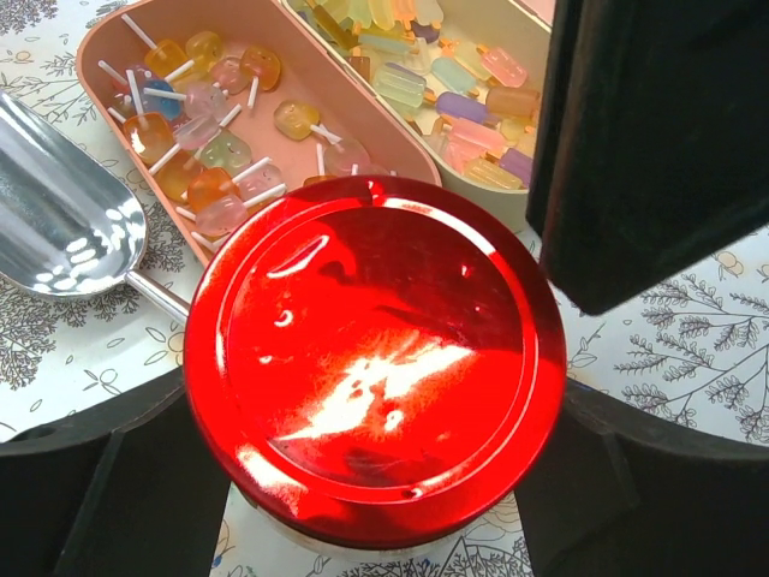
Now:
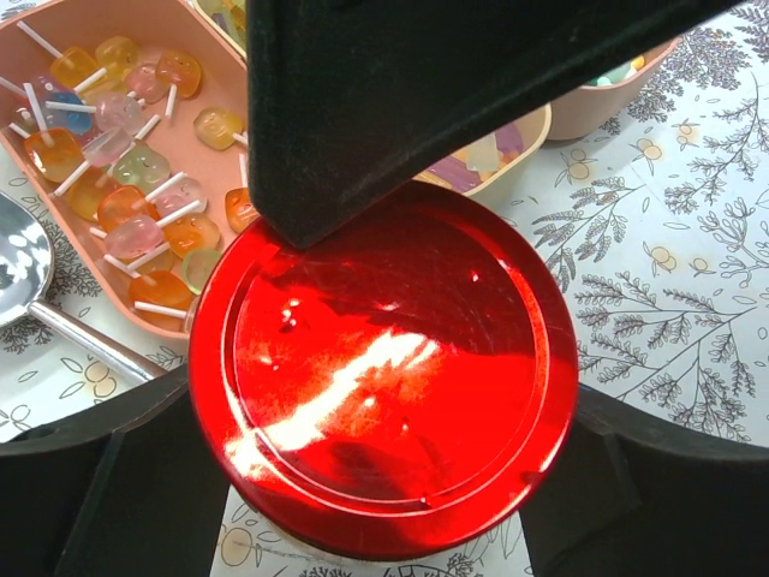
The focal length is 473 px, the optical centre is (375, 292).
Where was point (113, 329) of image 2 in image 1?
hidden
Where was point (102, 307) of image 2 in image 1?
[184, 282]
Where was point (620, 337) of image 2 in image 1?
[686, 337]
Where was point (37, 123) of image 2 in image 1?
[135, 107]
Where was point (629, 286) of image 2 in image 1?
[694, 288]
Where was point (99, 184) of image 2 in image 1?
[186, 166]
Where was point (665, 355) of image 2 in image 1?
[731, 357]
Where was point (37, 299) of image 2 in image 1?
[133, 269]
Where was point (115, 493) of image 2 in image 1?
on the gripper
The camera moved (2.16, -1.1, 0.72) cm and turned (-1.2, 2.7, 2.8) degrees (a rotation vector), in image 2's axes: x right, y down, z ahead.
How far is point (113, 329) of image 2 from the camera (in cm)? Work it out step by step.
Match in image 1: hidden, so can't triangulate
Depth by eye ≈ 20.3 cm
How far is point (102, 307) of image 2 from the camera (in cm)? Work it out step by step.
Match in image 1: (184, 282)
Lens distortion: small
Corrected for the turn = (184, 282) rotated by (1.2, -2.7, -2.8) degrees = (157, 282)
Disparity in x = 157 − 102 = 55 px
Pixels from centre = 157 − 375 = -218 px
Depth = (focal length × move right − pixels from centre × move ahead) / disparity = (473 × 2.16 − (-218) × 0.72) / 55 = (1021.68 − (-156.96)) / 55 = 1178.64 / 55 = 21.4 cm
